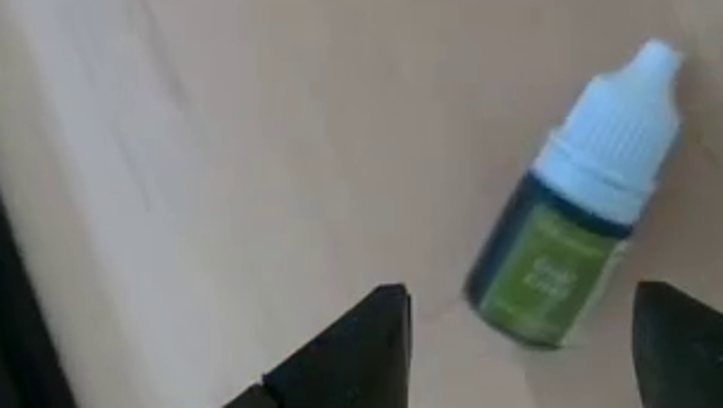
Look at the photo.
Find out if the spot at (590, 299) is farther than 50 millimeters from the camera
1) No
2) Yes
2
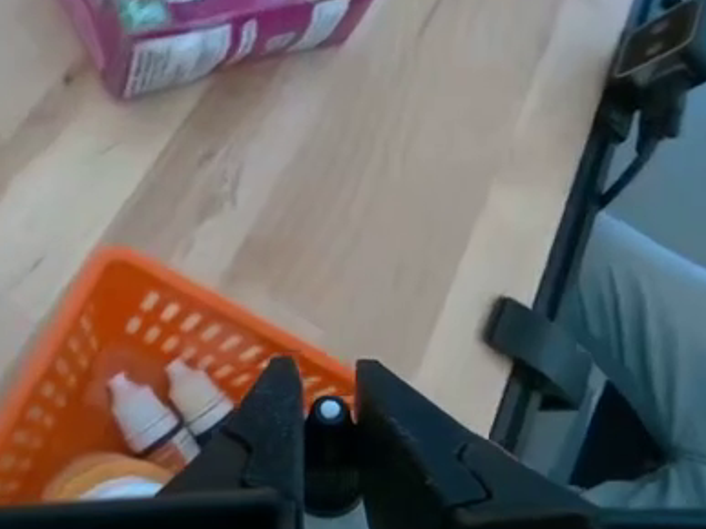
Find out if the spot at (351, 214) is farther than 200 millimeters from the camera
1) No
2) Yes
2
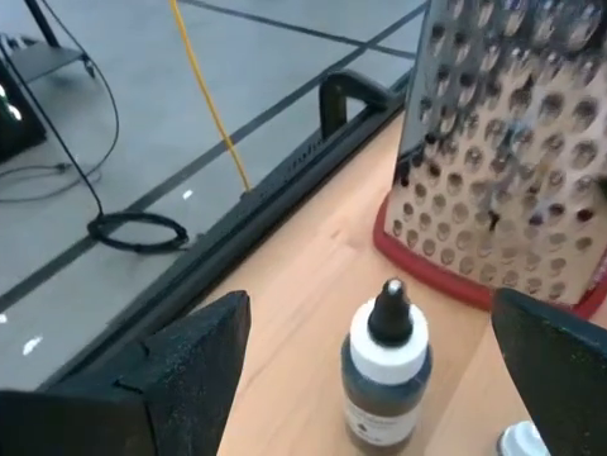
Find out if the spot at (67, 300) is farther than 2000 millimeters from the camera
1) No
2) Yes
1
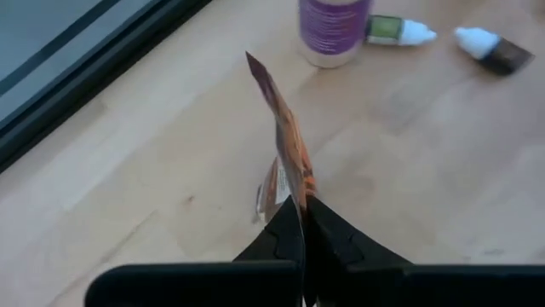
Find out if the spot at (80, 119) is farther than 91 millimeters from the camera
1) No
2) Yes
2
